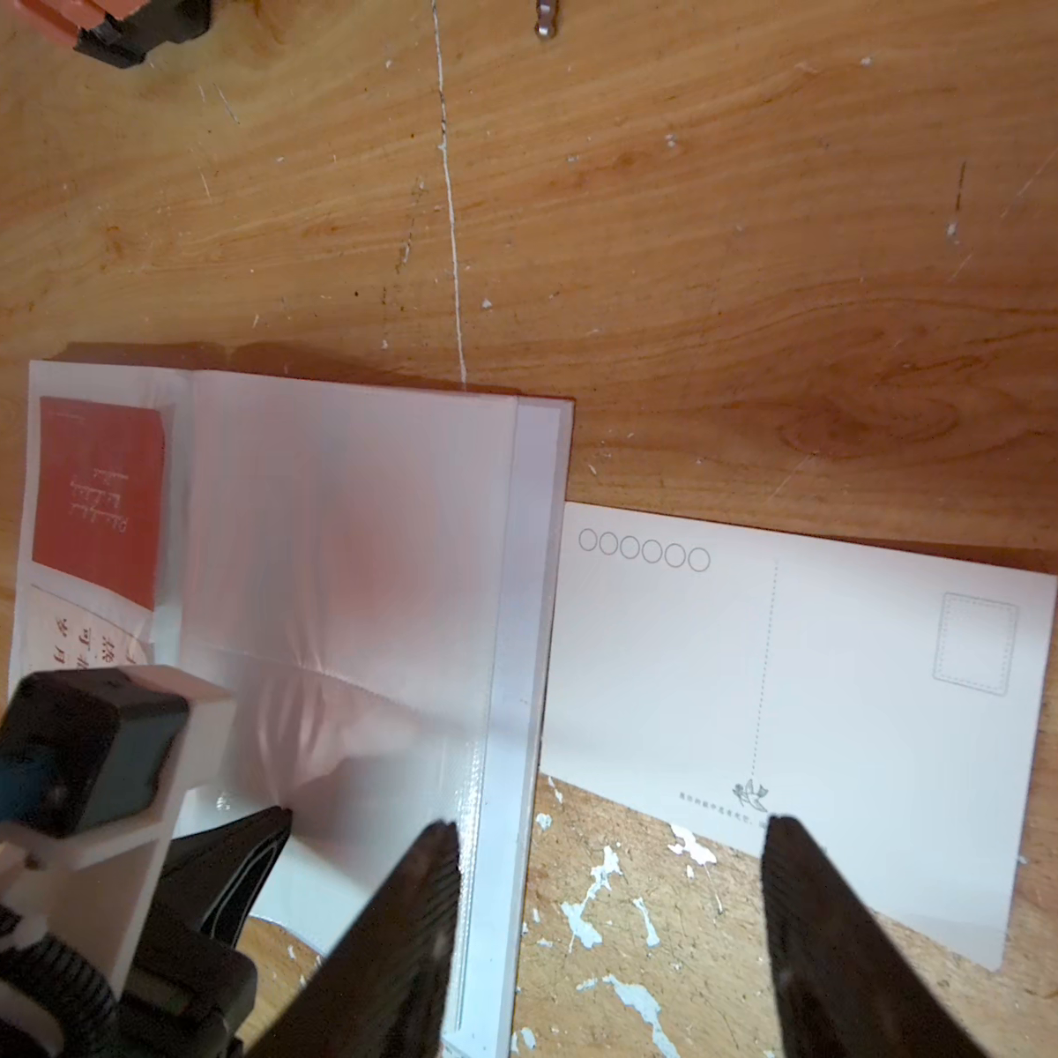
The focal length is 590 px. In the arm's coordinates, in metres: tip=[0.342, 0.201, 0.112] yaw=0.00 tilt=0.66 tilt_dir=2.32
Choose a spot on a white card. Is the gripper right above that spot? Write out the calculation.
White card: at (805, 677)
Where the gripper would land: (765, 701)
Offset right in the picture ~ 0.012 m
Offset up in the picture ~ 0.008 m
Picture right, in the arm's axes = (cos(yaw), sin(yaw)) = (cos(0.00), sin(0.00)) = (1.000, 0.000)
Picture up, in the arm's axes = (-sin(yaw), cos(yaw)) = (0.000, 1.000)
Move = offset right * picture right + offset up * picture up = 0.012 * (1.000, 0.000) + 0.008 * (0.000, 1.000) = (0.012, 0.008) m
New position = tip + move = (0.342, 0.201) + (0.012, 0.008) = (0.354, 0.209) m
Length of the move = sqrt(0.012**2 + 0.008**2) = 0.014 m
Lined up (within 0.02 m)? 0.014 < 0.02, so yes
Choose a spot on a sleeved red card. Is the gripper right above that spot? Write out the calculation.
Sleeved red card: at (100, 443)
Where the gripper would land: (765, 701)
Offset right in the picture ~ -0.358 m
Offset up in the picture ~ 0.087 m
Picture right, in the arm's axes = (cos(yaw), sin(yaw)) = (cos(0.00), sin(0.00)) = (1.000, 0.000)
Picture up, in the arm's axes = (-sin(yaw), cos(yaw)) = (0.000, 1.000)
Move = offset right * picture right + offset up * picture up = -0.358 * (1.000, 0.000) + 0.087 * (0.000, 1.000) = (-0.358, 0.087) m
New position = tip + move = (0.342, 0.201) + (-0.358, 0.087) = (-0.016, 0.288) m
Length of the move = sqrt((-0.358)**2 + 0.087**2) = 0.368 m
Lined up (within 0.02 m)? 0.368 >= 0.02, so no
